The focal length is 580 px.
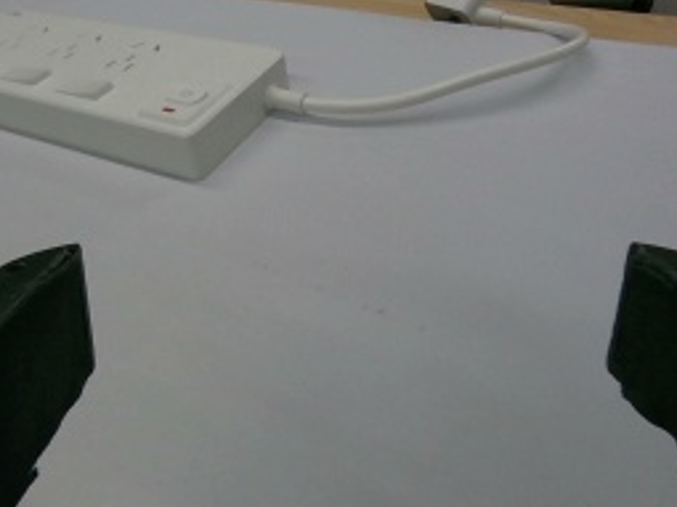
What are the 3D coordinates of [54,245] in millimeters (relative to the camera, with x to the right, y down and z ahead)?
(-117, -3, 230)

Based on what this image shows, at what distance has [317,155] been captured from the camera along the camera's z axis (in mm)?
267

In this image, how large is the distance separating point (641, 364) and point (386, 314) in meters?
0.111

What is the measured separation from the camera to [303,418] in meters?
0.171

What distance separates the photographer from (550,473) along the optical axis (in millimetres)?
157

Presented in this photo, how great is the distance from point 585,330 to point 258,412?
0.347ft

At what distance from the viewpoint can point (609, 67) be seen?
312 millimetres

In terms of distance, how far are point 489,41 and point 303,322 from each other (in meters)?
0.232

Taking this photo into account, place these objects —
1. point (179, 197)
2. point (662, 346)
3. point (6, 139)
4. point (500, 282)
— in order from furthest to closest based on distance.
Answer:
point (6, 139) > point (179, 197) > point (500, 282) > point (662, 346)

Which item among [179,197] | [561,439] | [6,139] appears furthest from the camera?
[6,139]

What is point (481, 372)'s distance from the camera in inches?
7.08

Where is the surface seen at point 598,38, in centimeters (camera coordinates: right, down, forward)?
(16.4, -13.7, 37.1)

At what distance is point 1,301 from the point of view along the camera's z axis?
71 mm

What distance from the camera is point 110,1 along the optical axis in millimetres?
429

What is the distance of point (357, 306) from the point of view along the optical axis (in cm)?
20.0

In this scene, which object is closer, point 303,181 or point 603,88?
point 303,181

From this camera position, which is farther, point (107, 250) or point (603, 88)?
point (603, 88)

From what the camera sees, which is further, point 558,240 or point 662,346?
point 558,240

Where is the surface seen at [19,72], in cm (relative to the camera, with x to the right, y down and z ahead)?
(-16.9, -9.5, 28.9)

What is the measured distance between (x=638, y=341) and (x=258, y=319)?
0.130 metres

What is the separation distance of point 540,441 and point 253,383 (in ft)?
0.274

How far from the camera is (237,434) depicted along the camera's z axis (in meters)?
0.168

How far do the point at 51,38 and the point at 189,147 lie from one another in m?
0.154
